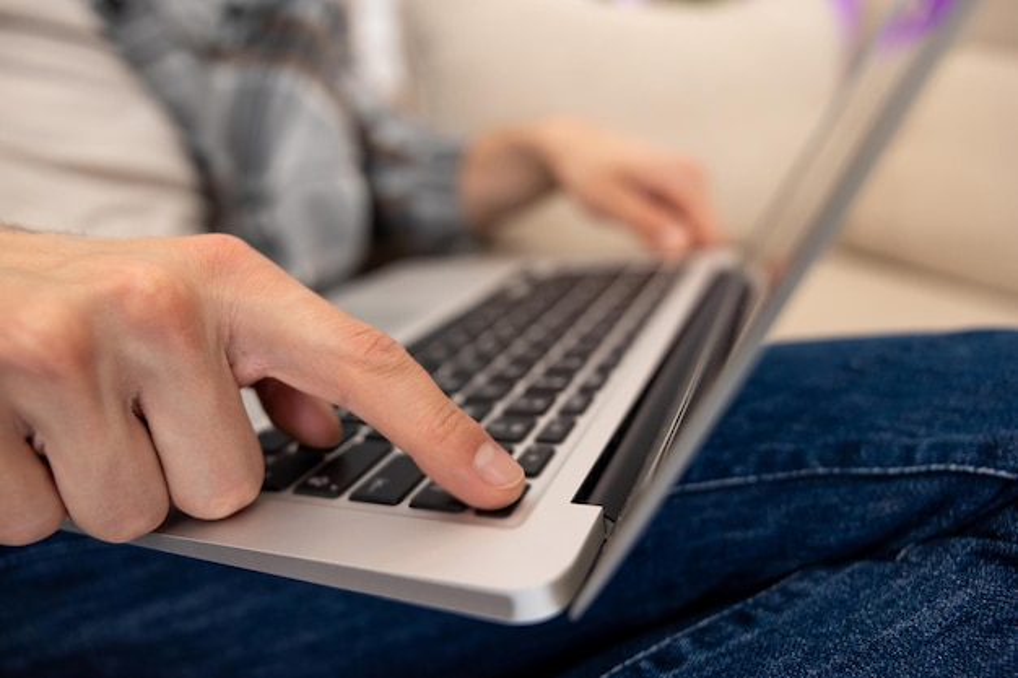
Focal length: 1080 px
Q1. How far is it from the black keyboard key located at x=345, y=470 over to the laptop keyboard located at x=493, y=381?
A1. roughly 84 mm

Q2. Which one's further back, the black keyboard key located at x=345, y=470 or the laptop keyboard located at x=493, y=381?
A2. the laptop keyboard

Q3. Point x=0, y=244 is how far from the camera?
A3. roughly 263 mm

